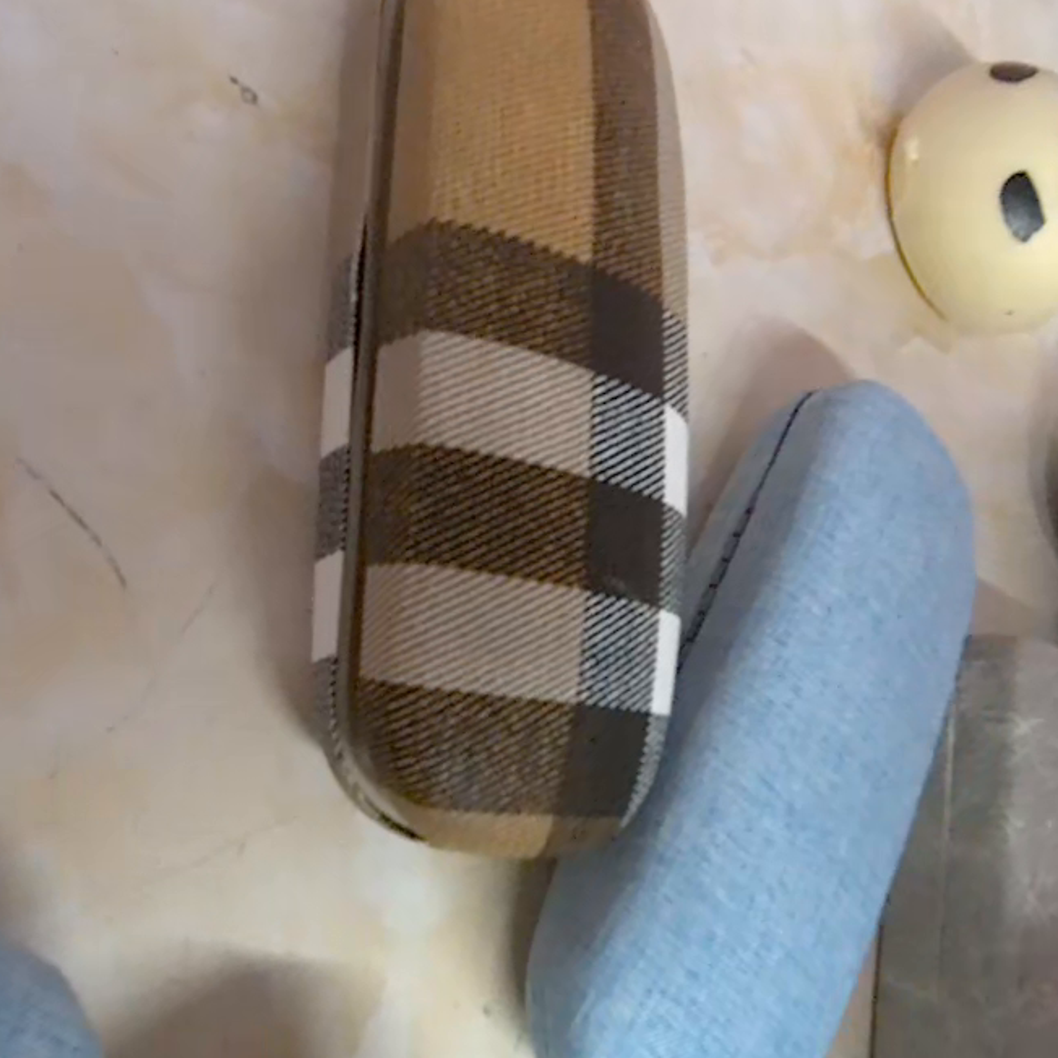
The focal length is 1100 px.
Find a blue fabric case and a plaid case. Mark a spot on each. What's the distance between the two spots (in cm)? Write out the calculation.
Blue fabric case: pixel (700, 941), depth ≈ 18.5 cm
Plaid case: pixel (505, 427), depth ≈ 16.4 cm
Gap in the image plane ≈ 8.5 cm
Depth gap = 18.5 - 16.4 = 2.1 cm
Total distance = sqrt(gap in the image plane^2 + depth gap^2) = sqrt(8.5^2 + 2.1^2) = 8.8 cm
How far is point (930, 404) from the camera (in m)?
0.308
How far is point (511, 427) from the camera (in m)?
0.165
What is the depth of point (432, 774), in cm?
15.7
